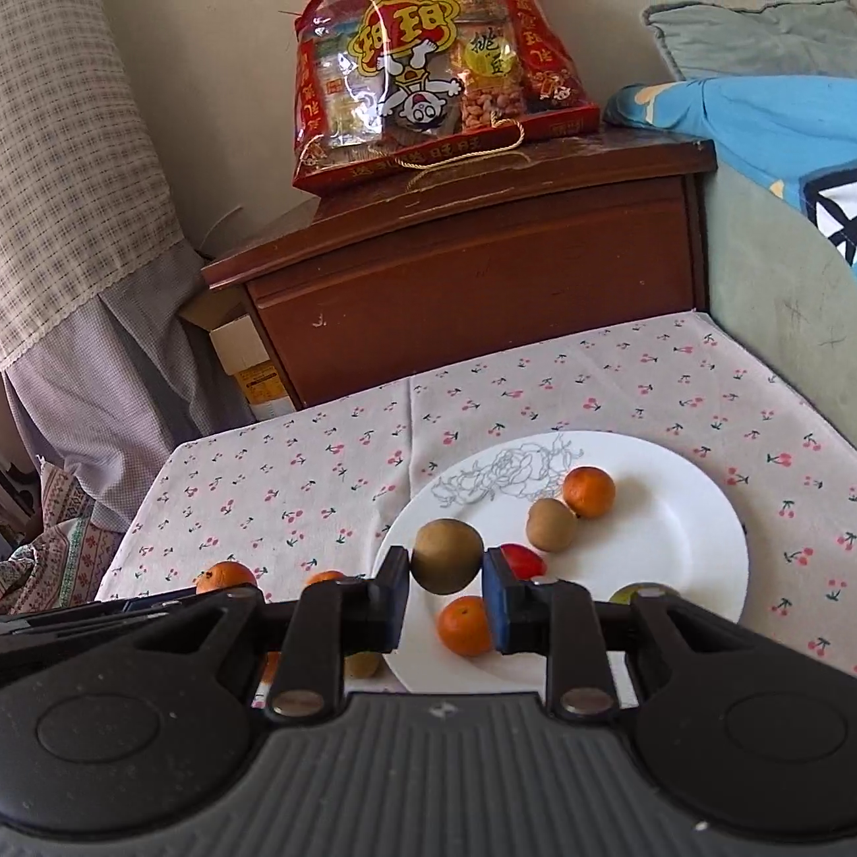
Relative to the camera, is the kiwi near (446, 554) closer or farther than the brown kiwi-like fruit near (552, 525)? closer
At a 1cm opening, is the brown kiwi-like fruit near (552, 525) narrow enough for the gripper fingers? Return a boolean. false
